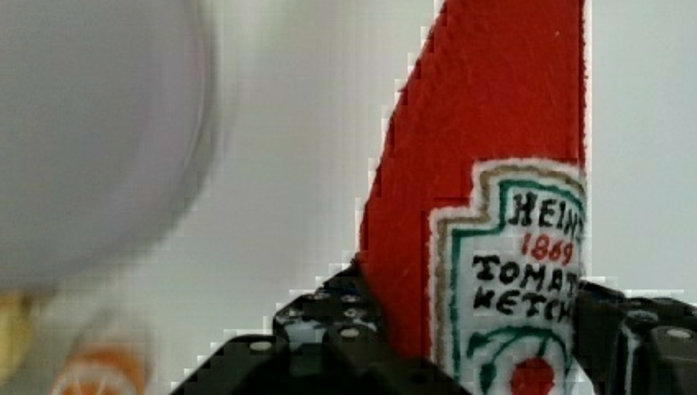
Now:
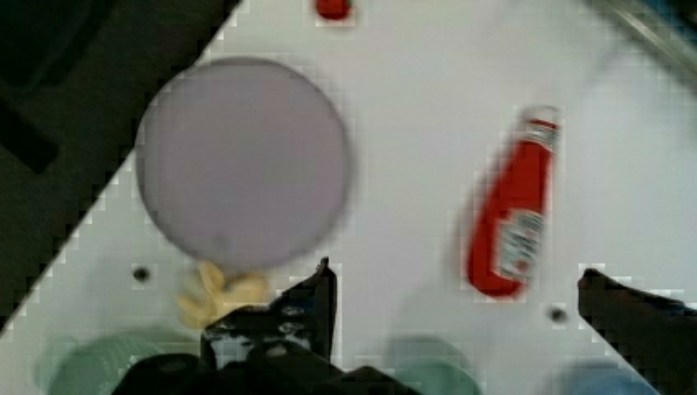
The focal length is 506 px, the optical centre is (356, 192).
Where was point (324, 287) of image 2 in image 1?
on the gripper
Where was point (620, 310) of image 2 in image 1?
on the gripper
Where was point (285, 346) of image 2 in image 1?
on the gripper
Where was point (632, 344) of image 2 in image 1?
on the gripper
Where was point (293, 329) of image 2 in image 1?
on the gripper
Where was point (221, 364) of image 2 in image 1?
on the gripper
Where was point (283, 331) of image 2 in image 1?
on the gripper
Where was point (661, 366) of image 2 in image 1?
on the gripper
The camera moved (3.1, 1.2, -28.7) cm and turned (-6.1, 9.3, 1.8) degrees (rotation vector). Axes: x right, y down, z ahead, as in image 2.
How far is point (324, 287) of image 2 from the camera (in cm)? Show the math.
Same point in image 1: it moves with the camera, so can't triangulate
Depth by eye ~ 13.9 cm
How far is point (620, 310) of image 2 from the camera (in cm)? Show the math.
Same point in image 1: it moves with the camera, so can't triangulate
Depth by eye ~ 14.7 cm
